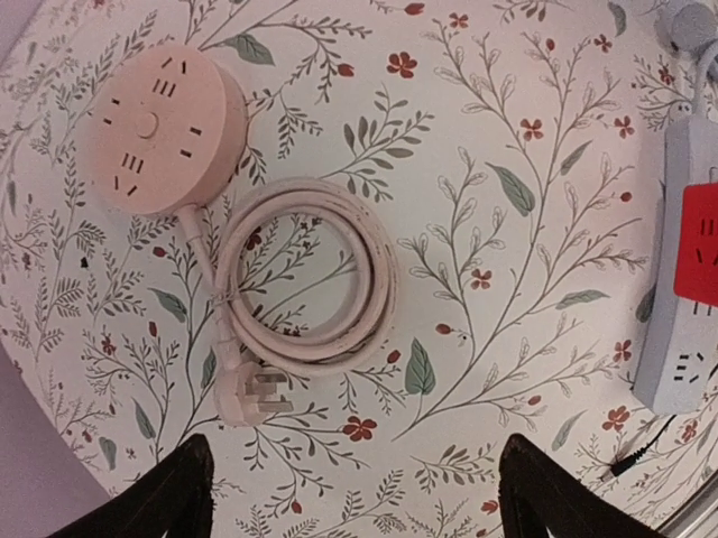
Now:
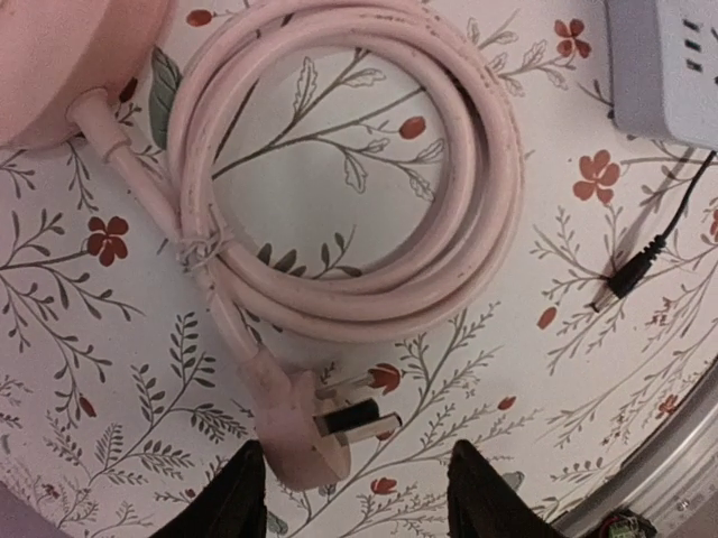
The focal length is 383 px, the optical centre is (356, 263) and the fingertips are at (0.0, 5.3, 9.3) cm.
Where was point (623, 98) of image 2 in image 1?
[639, 384]
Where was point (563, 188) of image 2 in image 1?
[597, 425]
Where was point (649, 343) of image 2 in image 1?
[632, 496]
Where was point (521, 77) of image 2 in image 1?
[590, 376]
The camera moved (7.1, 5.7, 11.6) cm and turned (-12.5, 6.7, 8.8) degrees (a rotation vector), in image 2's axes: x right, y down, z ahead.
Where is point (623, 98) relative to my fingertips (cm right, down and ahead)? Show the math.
In image 1: (639, 384)
Lens distortion: too large to triangulate
Estimated depth ≈ 9.1 cm
Right of the camera ≈ 8.3 cm
Down from the camera ≈ -5.1 cm
From the fingertips = (right, down, depth) - fingertips = (8.3, -5.1, 9.1) - (0.0, 5.3, 9.3) = (8.3, -10.4, -0.2) cm
Between the fingers? no
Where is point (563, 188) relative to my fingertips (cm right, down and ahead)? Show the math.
In image 1: (597, 425)
Lens distortion: too large to triangulate
Estimated depth ≈ 10.7 cm
Right of the camera ≈ 6.5 cm
Down from the camera ≈ -2.3 cm
From the fingertips = (right, down, depth) - fingertips = (6.5, -2.3, 10.7) - (0.0, 5.3, 9.3) = (6.5, -7.6, 1.4) cm
Between the fingers? no
